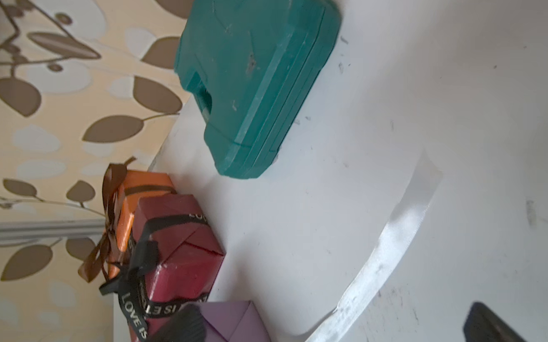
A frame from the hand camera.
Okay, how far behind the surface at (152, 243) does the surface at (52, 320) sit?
about 498 mm
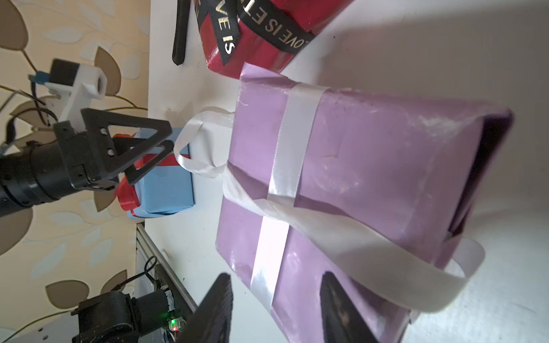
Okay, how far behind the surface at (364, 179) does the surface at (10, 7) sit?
about 365 mm
